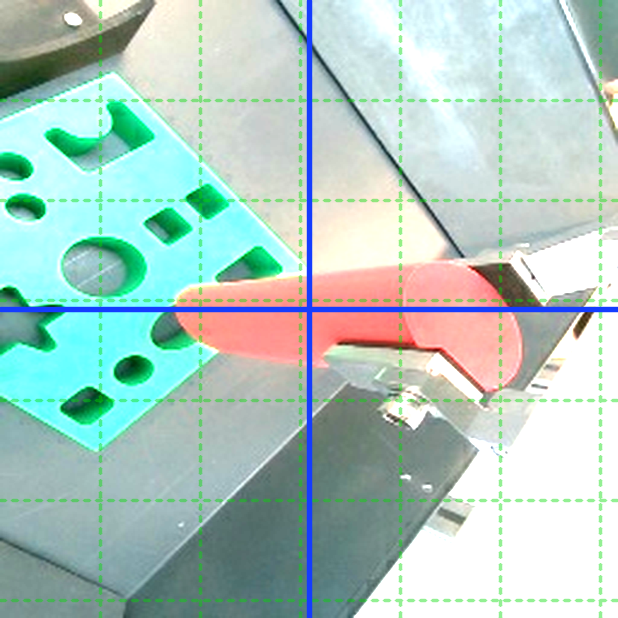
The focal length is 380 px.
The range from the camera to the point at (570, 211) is 62.7 centimeters.
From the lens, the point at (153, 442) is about 39.4 centimeters away.
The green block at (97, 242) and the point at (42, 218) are 5.2 centimeters apart.
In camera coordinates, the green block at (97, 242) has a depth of 35.0 centimeters.
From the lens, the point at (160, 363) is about 34.5 centimeters away.
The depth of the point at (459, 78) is 58.1 centimeters.
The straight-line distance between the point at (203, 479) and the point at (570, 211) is 58.4 centimeters.
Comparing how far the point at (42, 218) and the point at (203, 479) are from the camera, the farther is the point at (203, 479).
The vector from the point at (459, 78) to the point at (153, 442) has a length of 60.8 centimeters.
